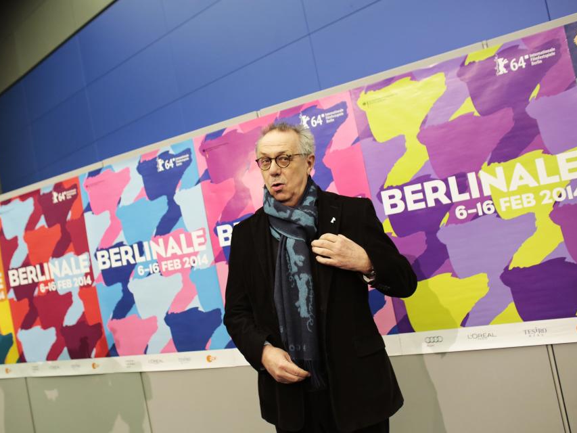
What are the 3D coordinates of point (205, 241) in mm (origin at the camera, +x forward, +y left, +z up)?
(2627, 455, -140)

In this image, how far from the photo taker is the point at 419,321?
218 cm

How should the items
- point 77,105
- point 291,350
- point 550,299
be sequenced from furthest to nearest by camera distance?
1. point 77,105
2. point 550,299
3. point 291,350

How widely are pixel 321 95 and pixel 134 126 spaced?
12.3 ft

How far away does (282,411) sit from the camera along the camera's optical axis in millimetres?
1428

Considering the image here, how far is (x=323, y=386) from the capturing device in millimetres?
1430

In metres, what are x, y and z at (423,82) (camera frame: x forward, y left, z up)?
(2.11, -0.60, 0.59)

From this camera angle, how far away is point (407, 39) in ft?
12.0

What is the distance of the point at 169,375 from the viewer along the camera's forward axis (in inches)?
109

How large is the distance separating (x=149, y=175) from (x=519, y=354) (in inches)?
82.9

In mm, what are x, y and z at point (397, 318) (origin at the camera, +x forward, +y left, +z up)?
(2219, -506, -473)

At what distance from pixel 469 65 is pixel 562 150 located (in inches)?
20.2

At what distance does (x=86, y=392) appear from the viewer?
3.06 m

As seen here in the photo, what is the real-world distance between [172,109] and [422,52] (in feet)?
8.93

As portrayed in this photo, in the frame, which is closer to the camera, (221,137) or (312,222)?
(312,222)

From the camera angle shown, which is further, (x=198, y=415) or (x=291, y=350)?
(x=198, y=415)

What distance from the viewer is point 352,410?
1.38m

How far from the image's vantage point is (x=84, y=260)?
3032mm

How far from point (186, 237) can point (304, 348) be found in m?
1.42

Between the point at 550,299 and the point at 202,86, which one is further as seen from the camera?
the point at 202,86

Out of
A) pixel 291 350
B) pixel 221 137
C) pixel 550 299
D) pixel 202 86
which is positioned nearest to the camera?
pixel 291 350

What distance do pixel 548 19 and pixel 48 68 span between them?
19.8ft

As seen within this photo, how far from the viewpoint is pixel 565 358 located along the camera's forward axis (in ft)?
6.32
